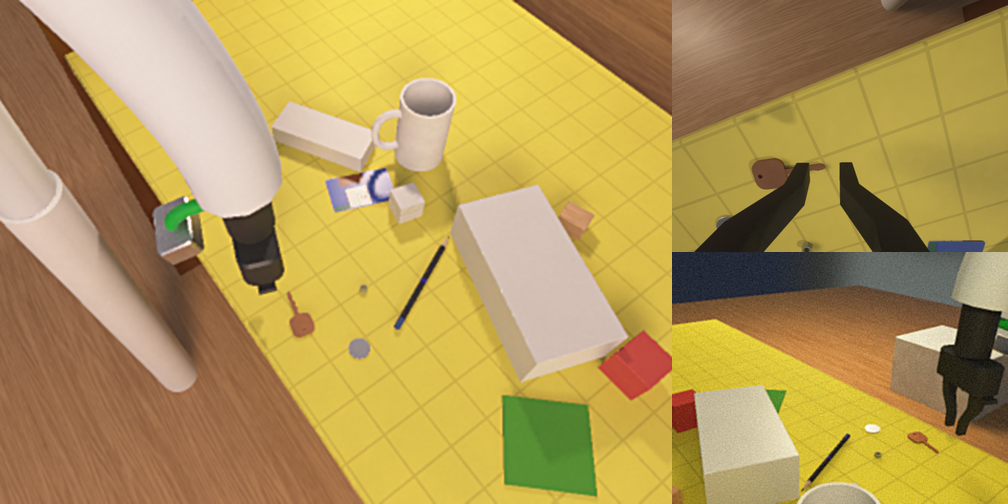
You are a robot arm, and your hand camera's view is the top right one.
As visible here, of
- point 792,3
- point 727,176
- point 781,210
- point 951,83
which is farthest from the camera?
point 792,3

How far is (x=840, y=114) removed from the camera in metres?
0.150

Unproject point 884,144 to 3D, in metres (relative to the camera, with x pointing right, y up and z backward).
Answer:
(0.035, -0.014, -0.158)

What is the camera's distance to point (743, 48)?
2.741 ft

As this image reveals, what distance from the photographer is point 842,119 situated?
0.151 m

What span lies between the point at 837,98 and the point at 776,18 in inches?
32.02

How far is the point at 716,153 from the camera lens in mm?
161

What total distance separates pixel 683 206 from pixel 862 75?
0.194 meters

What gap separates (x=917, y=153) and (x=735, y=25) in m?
0.917

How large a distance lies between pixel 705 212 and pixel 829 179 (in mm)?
118

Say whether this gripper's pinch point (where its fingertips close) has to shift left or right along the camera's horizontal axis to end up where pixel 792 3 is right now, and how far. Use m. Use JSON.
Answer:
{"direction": "left", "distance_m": 0.178}

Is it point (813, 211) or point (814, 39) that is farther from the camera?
point (814, 39)

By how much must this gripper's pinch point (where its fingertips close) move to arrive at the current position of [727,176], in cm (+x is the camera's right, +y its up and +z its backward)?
(-8.6, -1.5, -4.8)

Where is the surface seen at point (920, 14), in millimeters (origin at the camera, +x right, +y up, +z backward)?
(320, 444, -794)

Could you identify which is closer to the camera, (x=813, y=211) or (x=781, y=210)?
(x=781, y=210)

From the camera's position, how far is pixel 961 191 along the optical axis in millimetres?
172

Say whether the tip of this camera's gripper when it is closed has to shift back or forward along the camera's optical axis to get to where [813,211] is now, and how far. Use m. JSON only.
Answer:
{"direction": "forward", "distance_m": 0.060}

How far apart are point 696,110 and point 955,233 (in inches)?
42.72

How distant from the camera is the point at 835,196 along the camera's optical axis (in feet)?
0.572

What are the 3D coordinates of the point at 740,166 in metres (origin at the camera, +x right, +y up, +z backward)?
(-0.083, -0.034, -0.165)

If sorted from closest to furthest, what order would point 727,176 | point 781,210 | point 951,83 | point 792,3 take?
1. point 781,210
2. point 951,83
3. point 727,176
4. point 792,3

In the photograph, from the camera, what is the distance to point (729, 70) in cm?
86.5

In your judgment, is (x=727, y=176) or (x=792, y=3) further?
(x=792, y=3)

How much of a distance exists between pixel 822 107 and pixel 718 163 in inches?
3.92

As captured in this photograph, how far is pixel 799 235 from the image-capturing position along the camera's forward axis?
18.9cm

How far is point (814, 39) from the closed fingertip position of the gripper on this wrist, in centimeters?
81.0

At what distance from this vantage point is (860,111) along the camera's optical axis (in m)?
0.149
